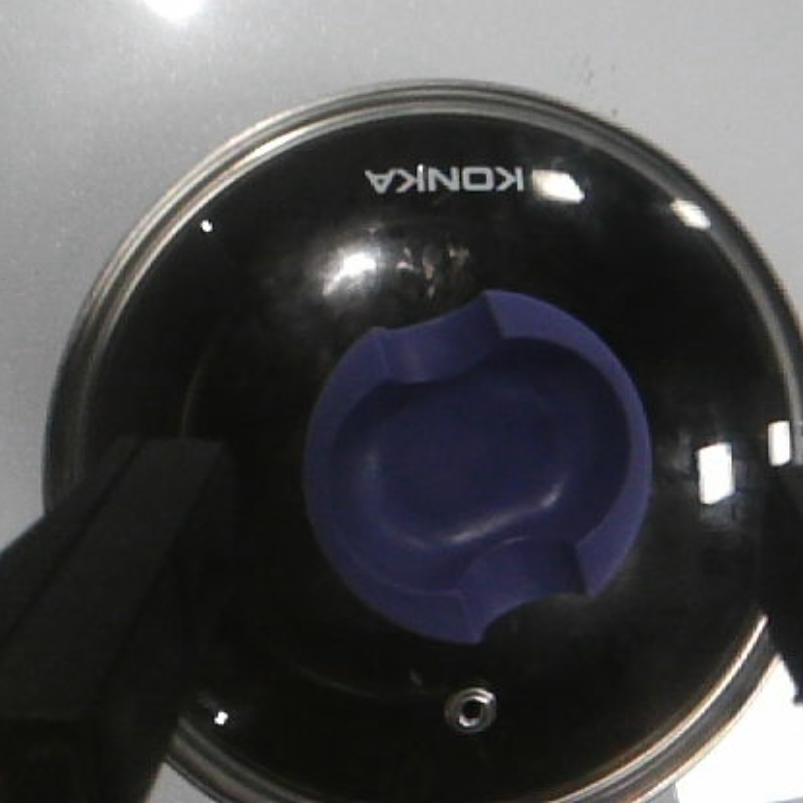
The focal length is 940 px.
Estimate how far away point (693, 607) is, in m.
0.21
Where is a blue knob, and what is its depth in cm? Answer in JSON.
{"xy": [477, 450], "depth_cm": 16.7}
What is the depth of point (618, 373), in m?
0.17
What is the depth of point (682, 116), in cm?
32.4
